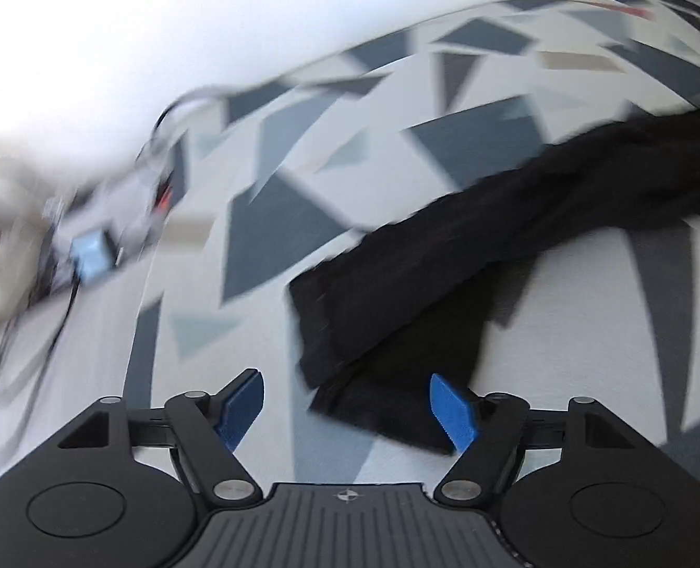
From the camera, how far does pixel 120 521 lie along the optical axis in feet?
0.158

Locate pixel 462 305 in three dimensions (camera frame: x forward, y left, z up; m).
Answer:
(0.202, -0.060, -0.011)

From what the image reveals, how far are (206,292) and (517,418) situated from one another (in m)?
0.272

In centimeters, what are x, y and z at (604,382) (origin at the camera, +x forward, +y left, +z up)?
(16.1, -12.8, -4.9)

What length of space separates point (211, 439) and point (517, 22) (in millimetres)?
578

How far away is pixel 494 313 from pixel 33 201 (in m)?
0.747

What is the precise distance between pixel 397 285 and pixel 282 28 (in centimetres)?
47.4

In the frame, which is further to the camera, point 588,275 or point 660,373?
point 588,275

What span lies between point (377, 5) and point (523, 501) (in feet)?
2.010

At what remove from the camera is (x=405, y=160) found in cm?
30.9

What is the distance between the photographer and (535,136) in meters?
0.275

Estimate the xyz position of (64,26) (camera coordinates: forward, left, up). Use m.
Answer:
(0.354, 0.413, 0.376)

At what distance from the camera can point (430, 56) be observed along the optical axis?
41.2cm

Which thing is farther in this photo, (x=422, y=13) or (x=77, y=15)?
(x=422, y=13)

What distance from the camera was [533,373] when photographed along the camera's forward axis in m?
0.179

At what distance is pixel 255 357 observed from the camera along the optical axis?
251 mm

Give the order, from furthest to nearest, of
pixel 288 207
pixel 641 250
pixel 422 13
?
1. pixel 422 13
2. pixel 288 207
3. pixel 641 250

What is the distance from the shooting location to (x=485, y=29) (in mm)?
418

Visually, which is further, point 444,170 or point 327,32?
point 327,32

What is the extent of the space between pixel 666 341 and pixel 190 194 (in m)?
0.471

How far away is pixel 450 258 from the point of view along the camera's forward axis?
8.05 inches

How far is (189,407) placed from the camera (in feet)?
0.315

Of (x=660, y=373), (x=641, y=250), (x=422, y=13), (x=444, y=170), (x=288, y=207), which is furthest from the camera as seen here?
(x=422, y=13)
